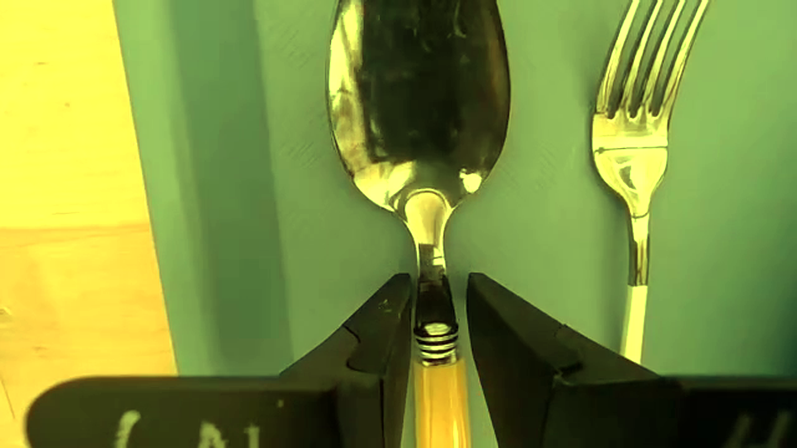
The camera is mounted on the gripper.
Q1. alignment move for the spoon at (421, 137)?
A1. Jog 0.5 centimeters left and 4.3 centimeters up.

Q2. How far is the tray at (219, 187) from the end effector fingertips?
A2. That's about 6.3 centimeters.

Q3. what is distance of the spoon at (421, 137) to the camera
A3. 9.6 centimeters or so.

